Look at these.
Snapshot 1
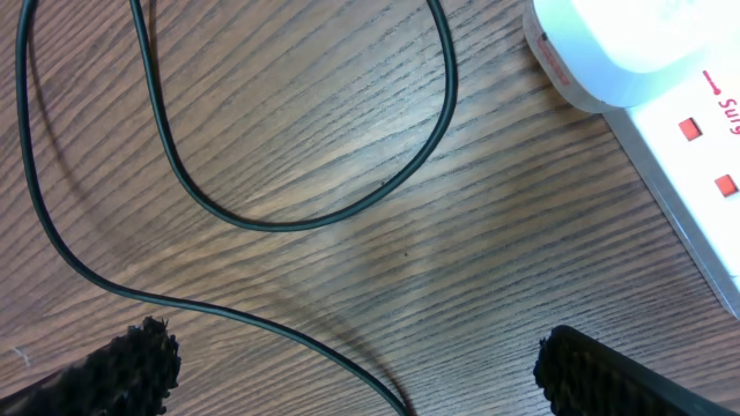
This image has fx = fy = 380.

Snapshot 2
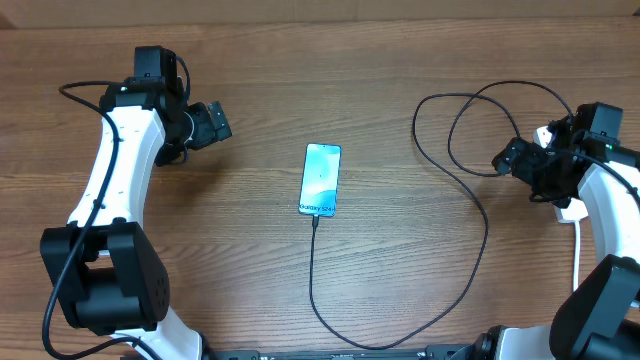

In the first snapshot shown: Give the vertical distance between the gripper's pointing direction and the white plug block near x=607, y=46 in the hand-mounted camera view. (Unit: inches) 2.7 inches up
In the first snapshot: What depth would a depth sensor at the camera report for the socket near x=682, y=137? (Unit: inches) 4.9 inches
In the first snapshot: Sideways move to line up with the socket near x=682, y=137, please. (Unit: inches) 4.2 inches right
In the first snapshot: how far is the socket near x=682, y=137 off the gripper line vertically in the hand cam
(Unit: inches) 1.6 inches up
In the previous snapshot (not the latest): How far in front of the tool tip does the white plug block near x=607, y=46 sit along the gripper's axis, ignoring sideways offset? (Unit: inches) 1.4 inches
